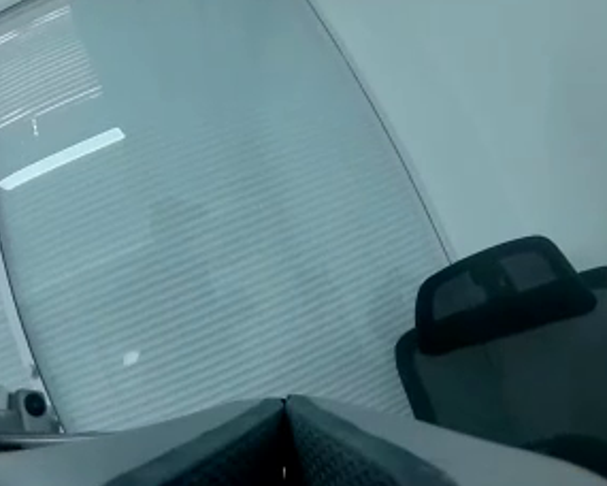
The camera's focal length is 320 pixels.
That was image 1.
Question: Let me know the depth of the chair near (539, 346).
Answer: 54.6 centimetres

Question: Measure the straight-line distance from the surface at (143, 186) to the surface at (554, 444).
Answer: 105.6 centimetres

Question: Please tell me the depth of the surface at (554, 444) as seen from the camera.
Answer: 45.7 centimetres

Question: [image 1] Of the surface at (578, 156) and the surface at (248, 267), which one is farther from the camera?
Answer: The surface at (248, 267)

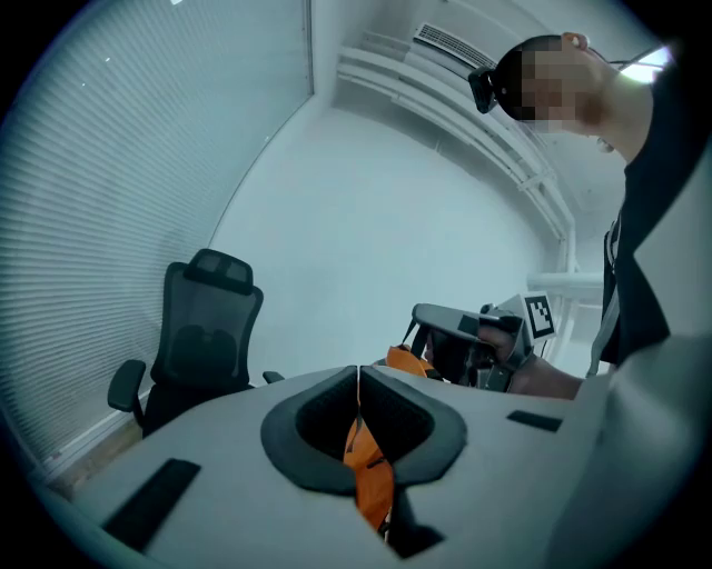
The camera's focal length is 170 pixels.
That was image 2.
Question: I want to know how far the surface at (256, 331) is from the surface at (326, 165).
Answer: 124.5 centimetres

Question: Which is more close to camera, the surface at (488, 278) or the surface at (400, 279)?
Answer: The surface at (400, 279)

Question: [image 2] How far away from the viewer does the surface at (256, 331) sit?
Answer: 91.1 centimetres

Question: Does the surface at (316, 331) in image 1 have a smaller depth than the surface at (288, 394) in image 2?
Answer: No

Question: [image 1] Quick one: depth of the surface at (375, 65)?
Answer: 89.0 centimetres

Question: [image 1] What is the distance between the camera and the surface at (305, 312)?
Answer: 77.7 centimetres

